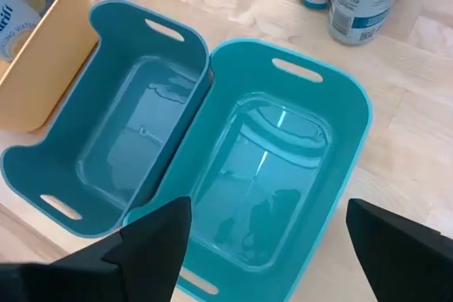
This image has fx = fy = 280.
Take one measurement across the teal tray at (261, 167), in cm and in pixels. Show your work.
Physical size ≈ 20.5 cm
Edge pixels: (190, 292), (312, 59)
Size in the image = √((312 - 190)² + (292 - 59)²) = 263 px
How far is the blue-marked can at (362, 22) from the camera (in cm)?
25.9
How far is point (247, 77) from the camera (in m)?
0.283
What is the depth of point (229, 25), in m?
0.333
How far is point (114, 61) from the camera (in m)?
0.318
